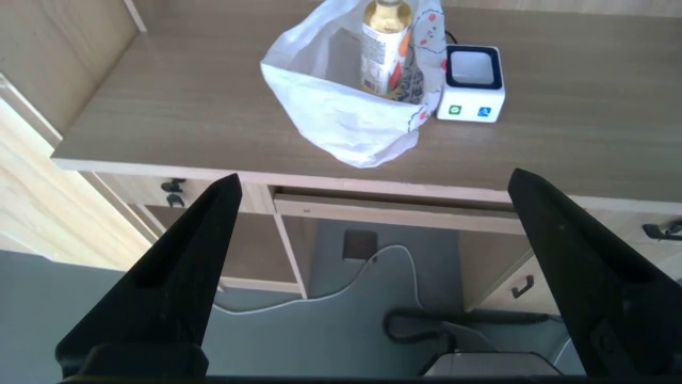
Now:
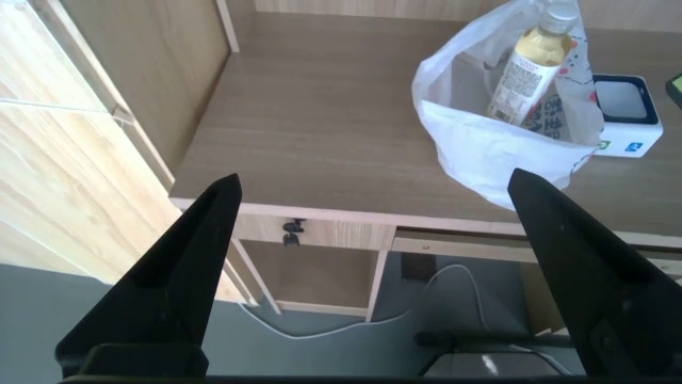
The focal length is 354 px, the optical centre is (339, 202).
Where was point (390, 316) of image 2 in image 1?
[328, 293]
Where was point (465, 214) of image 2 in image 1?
[316, 171]
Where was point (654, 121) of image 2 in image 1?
[498, 86]
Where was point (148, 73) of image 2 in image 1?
[24, 42]
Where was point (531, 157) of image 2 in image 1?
[363, 115]
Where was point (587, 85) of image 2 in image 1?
[441, 54]
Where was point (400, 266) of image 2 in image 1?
[341, 245]
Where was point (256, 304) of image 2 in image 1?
hidden
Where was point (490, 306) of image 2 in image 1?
[425, 284]
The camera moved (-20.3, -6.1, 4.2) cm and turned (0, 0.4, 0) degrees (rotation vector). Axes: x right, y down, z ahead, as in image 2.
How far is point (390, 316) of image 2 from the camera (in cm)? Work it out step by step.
Match in image 1: (328, 293)
Lens distortion: small
Corrected for the turn = (328, 293) rotated by (0, -0.4, 0) degrees = (326, 293)
Parallax in x = 326 - 390 = -64 px
Pixels from centre = 326 - 339 = -13 px
Depth = (focal length · move right - pixels from centre · move ahead) / parallax = (354 · (-20.3) - (-13) · 4.2) / (-64) = (-7186.2 - (-54.6)) / (-64) = -7131.6 / (-64) = 111.4 cm
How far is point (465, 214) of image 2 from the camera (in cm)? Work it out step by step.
Match in image 1: (316, 171)
Lens distortion: small
Corrected for the turn = (316, 171) rotated by (0, -0.4, 0) degrees = (314, 171)
Parallax in x = 314 - 465 = -151 px
Pixels from centre = 314 - 339 = -25 px
Depth = (focal length · move right - pixels from centre · move ahead) / parallax = (354 · (-20.3) - (-25) · 4.2) / (-151) = (-7186.2 - (-105)) / (-151) = -7081.2 / (-151) = 46.9 cm
